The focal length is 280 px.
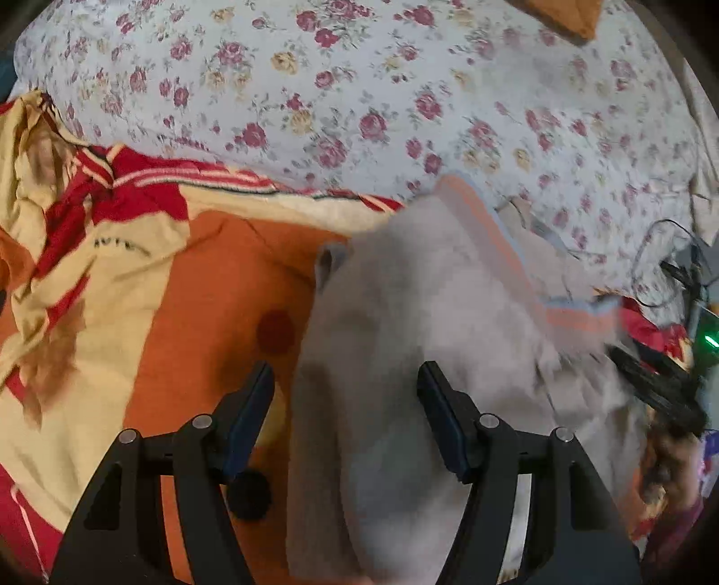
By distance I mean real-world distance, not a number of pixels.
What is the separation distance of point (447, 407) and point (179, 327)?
0.159 meters

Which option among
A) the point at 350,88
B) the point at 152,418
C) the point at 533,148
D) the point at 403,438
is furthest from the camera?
the point at 533,148

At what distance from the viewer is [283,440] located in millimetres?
138

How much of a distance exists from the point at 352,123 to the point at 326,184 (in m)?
0.065

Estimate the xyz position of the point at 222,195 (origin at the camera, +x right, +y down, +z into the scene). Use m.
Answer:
(-0.110, -0.088, 0.216)

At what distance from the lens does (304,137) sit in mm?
220

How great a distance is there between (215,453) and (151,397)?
4.05 inches

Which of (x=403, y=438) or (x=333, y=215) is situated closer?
(x=403, y=438)

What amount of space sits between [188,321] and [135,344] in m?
0.042

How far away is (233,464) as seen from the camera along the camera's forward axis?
64 millimetres

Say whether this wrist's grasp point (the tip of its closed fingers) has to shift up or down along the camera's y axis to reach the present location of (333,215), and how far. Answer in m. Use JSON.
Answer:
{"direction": "up", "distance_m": 0.105}

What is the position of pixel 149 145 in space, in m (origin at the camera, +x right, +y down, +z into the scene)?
(-0.210, -0.159, 0.207)

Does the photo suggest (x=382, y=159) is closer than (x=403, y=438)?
No

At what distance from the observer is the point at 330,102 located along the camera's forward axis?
0.203 metres

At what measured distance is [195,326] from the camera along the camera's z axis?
15.8cm

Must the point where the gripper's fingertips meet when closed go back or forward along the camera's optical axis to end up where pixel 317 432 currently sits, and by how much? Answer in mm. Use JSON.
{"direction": "back", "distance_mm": 26}

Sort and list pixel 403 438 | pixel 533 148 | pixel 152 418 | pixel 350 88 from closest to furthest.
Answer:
pixel 403 438 < pixel 152 418 < pixel 350 88 < pixel 533 148

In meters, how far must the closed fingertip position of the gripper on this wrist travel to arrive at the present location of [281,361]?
0.051

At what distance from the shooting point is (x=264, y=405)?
9.7 centimetres

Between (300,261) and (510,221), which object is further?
(510,221)

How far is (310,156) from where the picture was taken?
9.16 inches

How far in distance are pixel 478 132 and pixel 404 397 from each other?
0.838ft

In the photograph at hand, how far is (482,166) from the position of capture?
235mm

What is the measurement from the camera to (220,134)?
0.697 feet

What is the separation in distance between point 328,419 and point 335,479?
26 mm

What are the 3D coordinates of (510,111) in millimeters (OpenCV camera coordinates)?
(174, -194, 207)

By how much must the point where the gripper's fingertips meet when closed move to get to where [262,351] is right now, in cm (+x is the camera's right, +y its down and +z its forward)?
(-5.1, 0.0, 3.2)
